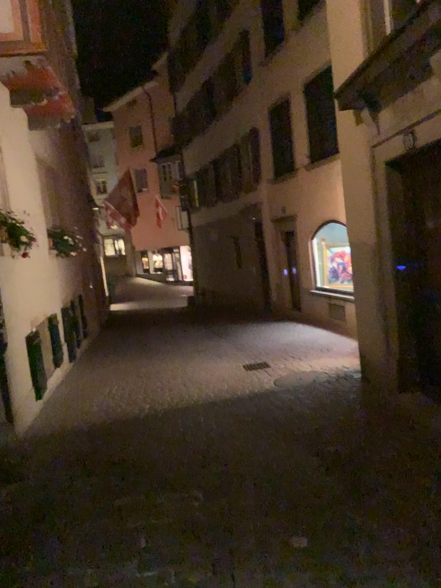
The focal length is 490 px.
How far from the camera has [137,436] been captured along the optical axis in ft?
15.6

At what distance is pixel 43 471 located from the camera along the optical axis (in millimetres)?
4055

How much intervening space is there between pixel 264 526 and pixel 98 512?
1134 mm

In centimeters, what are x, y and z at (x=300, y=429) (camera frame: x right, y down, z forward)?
(73, 128, 441)

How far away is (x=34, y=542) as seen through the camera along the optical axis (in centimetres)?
296

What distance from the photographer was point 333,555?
2484 mm

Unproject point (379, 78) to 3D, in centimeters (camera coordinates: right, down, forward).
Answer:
(135, -177, 414)

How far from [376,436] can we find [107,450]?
2.35 meters

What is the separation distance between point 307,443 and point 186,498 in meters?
1.23

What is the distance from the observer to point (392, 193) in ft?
15.0

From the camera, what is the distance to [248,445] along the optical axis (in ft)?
13.7

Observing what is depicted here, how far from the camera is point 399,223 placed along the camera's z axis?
4656 mm

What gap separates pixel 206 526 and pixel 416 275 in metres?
3.12

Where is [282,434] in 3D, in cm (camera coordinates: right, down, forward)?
(56, 130, 434)

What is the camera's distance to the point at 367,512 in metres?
2.87

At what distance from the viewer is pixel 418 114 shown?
3.83m
